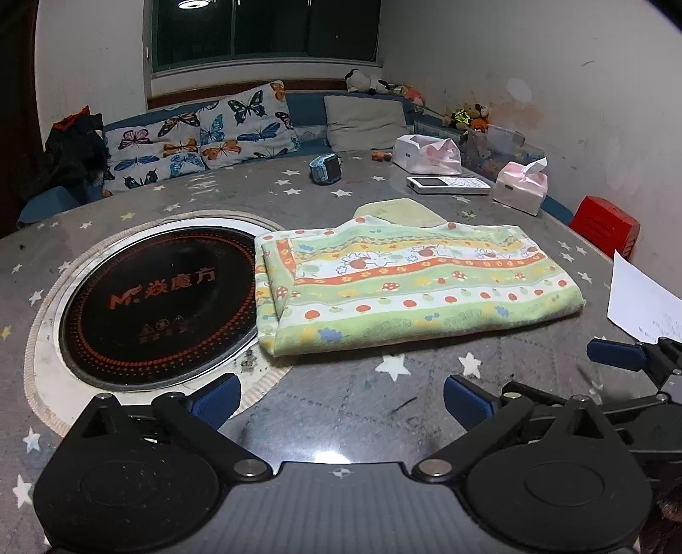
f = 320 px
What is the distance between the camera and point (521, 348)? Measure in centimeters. About 23.1 cm
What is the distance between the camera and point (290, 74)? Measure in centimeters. About 209.3 cm
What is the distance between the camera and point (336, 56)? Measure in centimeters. About 233.1 cm
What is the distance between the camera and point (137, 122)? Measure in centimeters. About 135.4 cm
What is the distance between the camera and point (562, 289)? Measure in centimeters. About 25.7 cm
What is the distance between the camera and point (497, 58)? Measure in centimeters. About 144.0 cm
